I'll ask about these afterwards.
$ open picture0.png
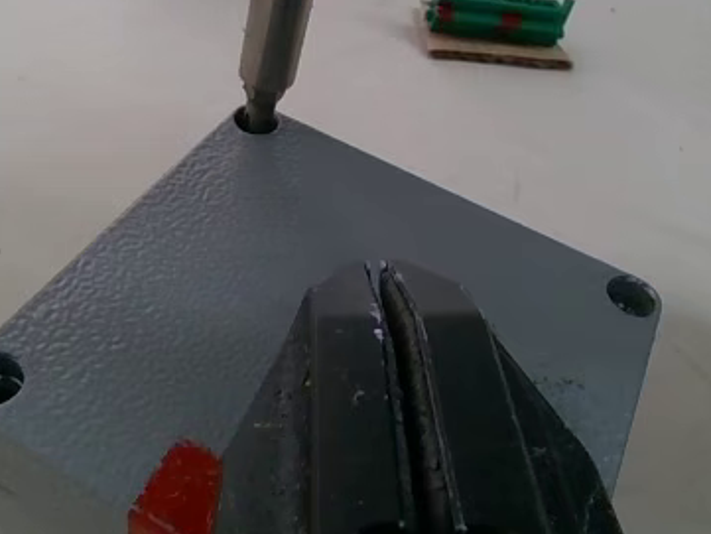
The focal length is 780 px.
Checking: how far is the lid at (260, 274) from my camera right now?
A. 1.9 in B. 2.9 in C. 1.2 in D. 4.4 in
D. 4.4 in
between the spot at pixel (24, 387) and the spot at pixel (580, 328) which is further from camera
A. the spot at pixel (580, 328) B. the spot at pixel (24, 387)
A. the spot at pixel (580, 328)
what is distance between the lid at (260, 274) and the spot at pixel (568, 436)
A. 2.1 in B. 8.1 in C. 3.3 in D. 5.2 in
A. 2.1 in
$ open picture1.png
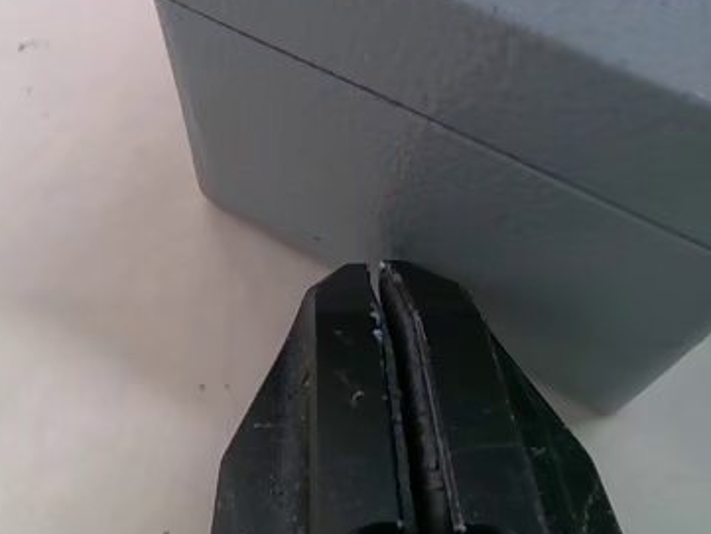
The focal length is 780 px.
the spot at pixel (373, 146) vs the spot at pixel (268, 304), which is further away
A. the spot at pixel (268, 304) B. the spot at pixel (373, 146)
A. the spot at pixel (268, 304)
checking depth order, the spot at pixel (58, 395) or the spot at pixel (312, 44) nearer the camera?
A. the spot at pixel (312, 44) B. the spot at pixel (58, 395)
A. the spot at pixel (312, 44)
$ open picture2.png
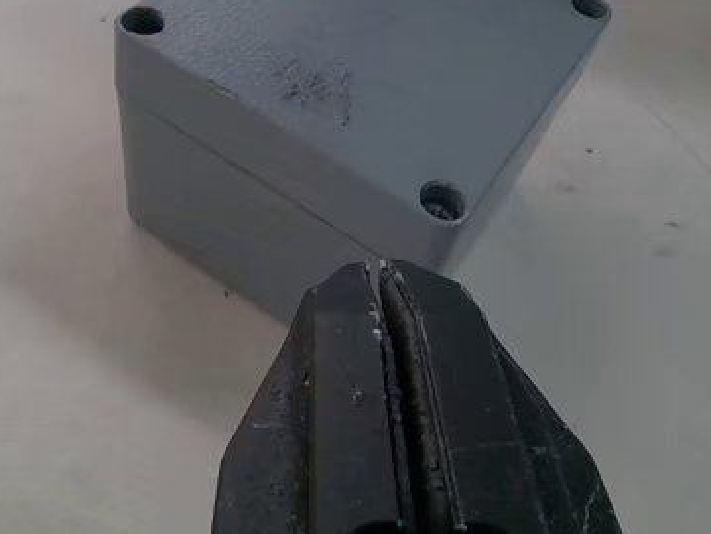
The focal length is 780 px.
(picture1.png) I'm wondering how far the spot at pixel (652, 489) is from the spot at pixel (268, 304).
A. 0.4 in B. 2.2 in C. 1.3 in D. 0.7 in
B. 2.2 in
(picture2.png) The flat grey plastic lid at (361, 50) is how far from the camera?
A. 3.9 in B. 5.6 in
B. 5.6 in
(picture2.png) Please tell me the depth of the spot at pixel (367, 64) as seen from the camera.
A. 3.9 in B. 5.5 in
B. 5.5 in
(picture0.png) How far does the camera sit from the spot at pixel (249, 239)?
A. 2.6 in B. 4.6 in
B. 4.6 in
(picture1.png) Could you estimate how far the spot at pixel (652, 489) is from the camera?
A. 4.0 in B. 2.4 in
A. 4.0 in
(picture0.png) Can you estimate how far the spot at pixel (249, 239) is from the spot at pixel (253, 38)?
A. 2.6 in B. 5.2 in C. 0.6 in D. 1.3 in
D. 1.3 in
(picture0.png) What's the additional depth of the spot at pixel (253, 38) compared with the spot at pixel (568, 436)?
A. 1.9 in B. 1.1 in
A. 1.9 in
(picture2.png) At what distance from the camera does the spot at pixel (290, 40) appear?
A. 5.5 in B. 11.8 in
A. 5.5 in
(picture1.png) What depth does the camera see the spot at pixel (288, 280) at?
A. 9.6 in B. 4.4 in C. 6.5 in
B. 4.4 in
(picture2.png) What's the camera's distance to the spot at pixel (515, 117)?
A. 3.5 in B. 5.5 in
B. 5.5 in
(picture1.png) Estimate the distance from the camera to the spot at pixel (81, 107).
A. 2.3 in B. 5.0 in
B. 5.0 in
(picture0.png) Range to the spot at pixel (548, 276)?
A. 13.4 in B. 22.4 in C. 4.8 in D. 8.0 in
C. 4.8 in
